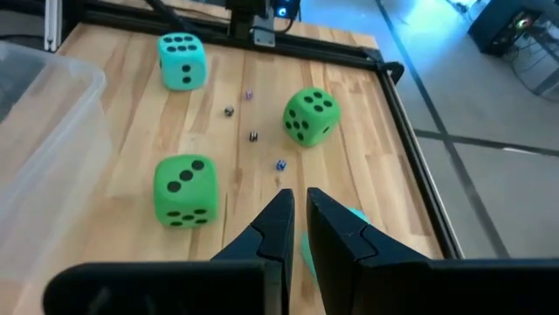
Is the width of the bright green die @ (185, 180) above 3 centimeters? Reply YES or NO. YES
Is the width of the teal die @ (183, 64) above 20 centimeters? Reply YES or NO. NO
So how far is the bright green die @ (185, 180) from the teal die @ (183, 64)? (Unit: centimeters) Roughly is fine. ~26 centimeters
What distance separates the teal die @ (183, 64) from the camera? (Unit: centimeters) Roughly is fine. 52 centimeters, roughly.
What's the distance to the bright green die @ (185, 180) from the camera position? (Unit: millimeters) That's 366 millimeters.
